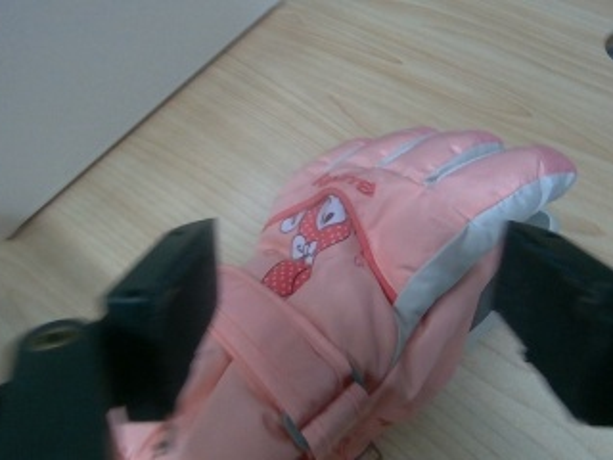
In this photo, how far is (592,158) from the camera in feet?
0.839

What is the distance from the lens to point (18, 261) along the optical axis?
0.250 meters

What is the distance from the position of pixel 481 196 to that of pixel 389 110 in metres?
0.158

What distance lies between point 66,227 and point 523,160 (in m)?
0.255

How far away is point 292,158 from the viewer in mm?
273

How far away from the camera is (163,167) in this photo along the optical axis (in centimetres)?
27.7

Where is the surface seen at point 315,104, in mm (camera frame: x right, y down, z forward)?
(6, -89, 294)

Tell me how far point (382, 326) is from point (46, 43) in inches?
8.72

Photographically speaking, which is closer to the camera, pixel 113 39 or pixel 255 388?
pixel 255 388

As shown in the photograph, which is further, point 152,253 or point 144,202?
point 144,202

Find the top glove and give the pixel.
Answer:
(368, 240)

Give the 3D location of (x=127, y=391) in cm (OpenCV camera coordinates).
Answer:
(-3.0, 2.7, 7.1)

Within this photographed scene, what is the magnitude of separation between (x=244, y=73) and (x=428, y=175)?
0.678 feet

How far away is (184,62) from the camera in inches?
11.74

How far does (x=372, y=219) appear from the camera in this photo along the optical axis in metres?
0.149

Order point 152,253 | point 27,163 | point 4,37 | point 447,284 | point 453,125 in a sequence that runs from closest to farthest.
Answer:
point 152,253 < point 447,284 < point 4,37 < point 27,163 < point 453,125

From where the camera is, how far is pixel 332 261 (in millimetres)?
145

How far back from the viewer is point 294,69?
0.312 meters
